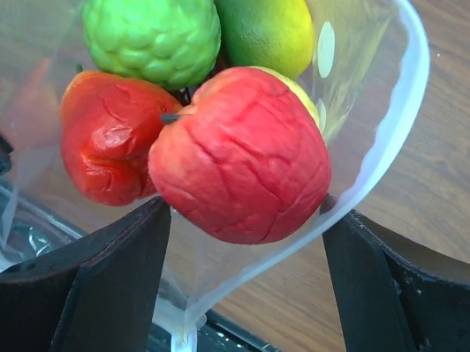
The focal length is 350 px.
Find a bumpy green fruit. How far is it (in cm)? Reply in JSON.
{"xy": [153, 26], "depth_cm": 16.6}
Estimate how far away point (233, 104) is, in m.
0.11
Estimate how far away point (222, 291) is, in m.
0.36
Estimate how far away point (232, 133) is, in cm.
10.8
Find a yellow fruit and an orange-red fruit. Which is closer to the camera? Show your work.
Yellow fruit: pixel (267, 23), depth ≈ 19.3 cm
Orange-red fruit: pixel (241, 165), depth ≈ 10.8 cm
Depths: 10.8 < 19.3
Answer: orange-red fruit
